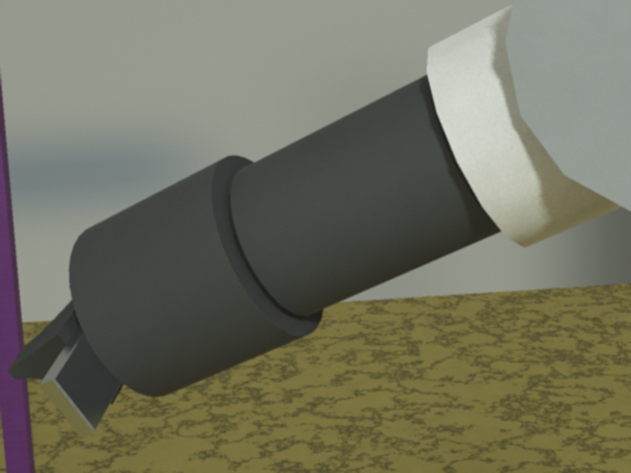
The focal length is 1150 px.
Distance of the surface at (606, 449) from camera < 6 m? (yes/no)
Yes
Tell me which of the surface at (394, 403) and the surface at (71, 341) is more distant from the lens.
The surface at (394, 403)
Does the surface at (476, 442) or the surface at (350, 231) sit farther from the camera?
The surface at (476, 442)
